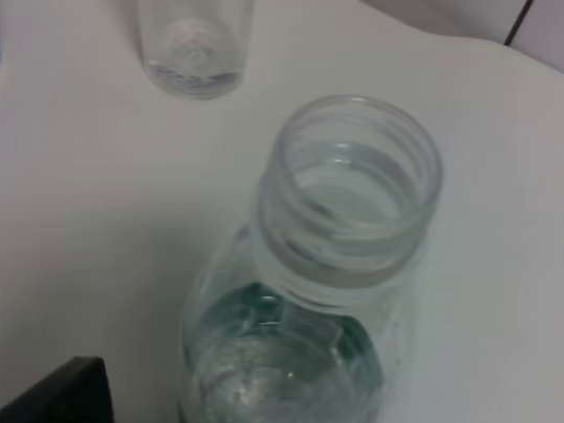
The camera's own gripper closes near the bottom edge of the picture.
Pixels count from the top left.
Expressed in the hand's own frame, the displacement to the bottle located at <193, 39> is 0.072 m to the left, 0.053 m up and 0.233 m forward.
